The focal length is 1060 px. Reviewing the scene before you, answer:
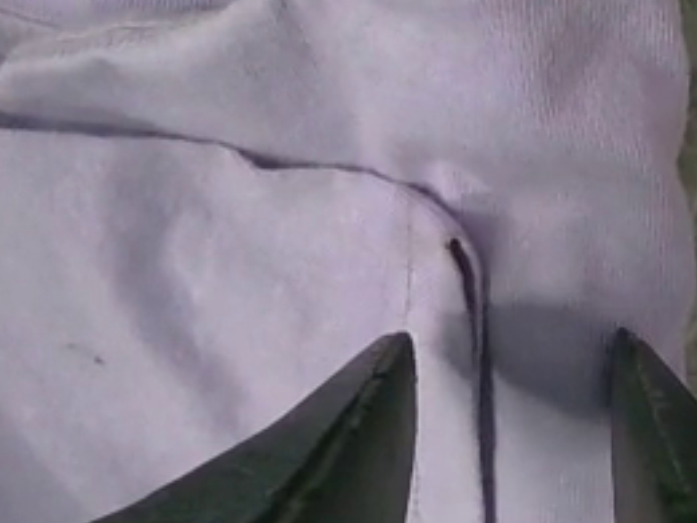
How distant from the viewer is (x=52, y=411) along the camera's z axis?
219mm

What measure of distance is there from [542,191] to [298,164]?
44 millimetres

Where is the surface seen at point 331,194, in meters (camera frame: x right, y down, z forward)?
(-0.002, -0.010, 0.164)

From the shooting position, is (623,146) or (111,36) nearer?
(623,146)

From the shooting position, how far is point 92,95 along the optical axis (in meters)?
0.176

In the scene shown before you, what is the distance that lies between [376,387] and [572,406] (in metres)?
0.045

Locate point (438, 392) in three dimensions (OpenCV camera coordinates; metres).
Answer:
(0.014, 0.021, 0.167)

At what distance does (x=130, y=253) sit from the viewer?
18.8cm

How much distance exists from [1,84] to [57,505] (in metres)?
0.091

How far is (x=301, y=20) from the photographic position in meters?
0.144

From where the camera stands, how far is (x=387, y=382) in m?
0.129

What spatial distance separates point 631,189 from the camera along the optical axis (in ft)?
0.441

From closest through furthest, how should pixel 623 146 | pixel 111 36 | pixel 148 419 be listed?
pixel 623 146 → pixel 111 36 → pixel 148 419

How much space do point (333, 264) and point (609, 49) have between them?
0.061 meters

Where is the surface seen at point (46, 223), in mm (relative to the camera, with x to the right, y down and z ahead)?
(-51, -7, 193)

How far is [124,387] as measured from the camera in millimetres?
204

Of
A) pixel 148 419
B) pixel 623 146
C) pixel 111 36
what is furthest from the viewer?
pixel 148 419

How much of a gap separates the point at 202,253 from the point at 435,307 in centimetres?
4.5

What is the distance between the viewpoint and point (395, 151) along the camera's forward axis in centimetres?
15.1

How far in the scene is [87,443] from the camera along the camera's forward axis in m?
0.218

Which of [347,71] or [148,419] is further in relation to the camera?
[148,419]

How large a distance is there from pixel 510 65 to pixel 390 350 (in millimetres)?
41
